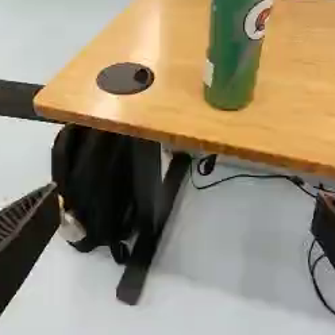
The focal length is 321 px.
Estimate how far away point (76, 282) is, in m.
0.92
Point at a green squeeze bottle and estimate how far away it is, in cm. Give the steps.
Pixel: (234, 50)
Opposite edges: (210, 18), (265, 26)
Size in pixels = sqrt((265 - 210)**2 + (26 - 18)**2) = 56 px
Actual size ~ 6.5 cm
Distance from the camera = focal length * actual size / size in pixels = 321 * 6.5 / 56 = 37.3 cm
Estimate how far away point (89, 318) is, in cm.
85.3
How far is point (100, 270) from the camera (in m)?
0.95
